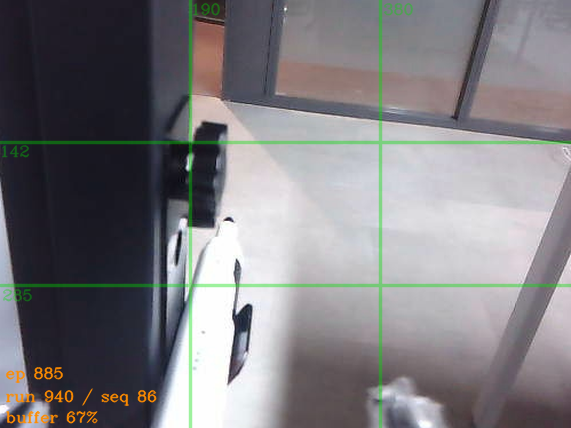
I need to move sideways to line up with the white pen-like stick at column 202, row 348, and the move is 0.6 centimeters left.
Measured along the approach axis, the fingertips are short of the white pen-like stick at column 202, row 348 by 3.1 centimeters.
